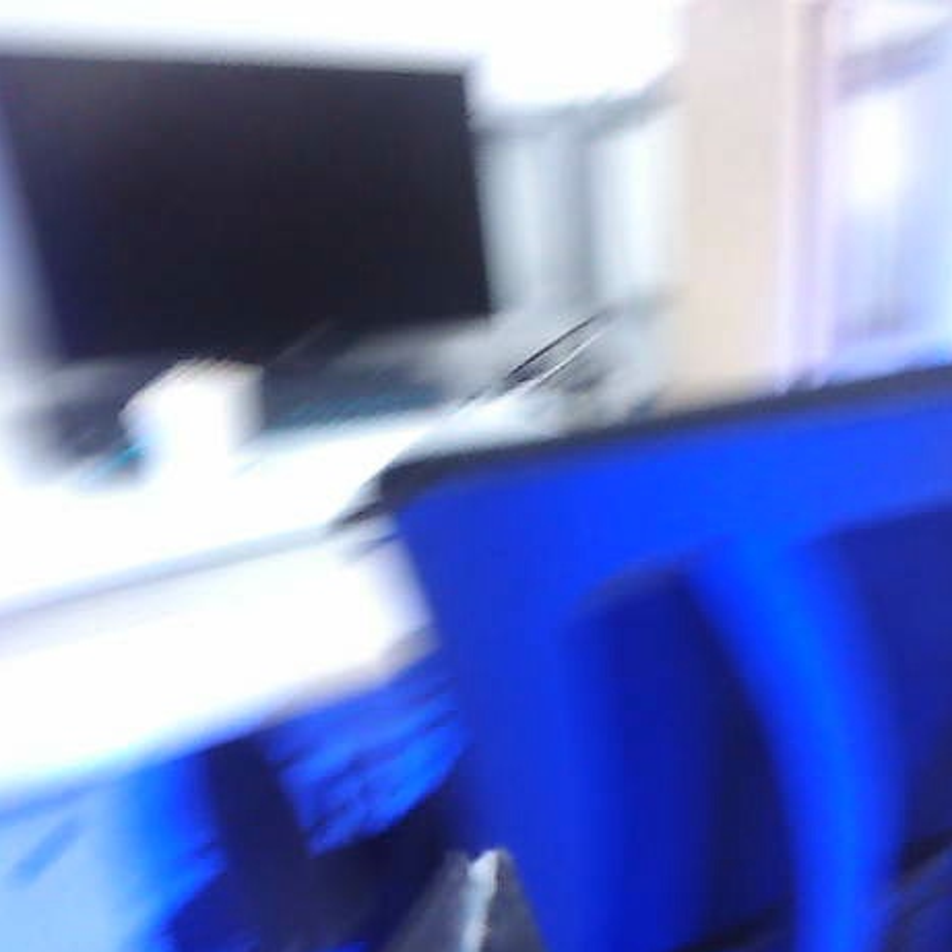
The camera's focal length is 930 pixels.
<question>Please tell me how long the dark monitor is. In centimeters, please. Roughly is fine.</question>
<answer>49 cm</answer>
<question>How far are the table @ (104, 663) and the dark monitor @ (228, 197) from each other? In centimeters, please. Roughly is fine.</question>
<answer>56 cm</answer>
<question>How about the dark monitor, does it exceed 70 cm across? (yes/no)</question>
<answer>no</answer>
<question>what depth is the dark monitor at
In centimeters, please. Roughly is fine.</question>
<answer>100 cm</answer>
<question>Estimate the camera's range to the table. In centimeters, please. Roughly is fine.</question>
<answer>65 cm</answer>
